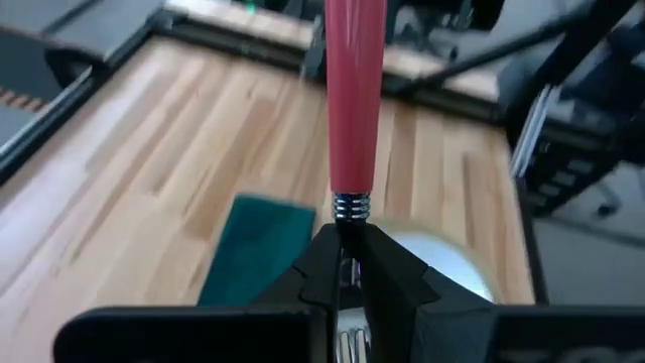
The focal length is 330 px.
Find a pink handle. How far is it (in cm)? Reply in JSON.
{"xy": [355, 16], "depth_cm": 7.9}
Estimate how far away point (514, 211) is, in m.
0.538
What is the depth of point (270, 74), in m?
0.638
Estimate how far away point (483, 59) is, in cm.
55.1
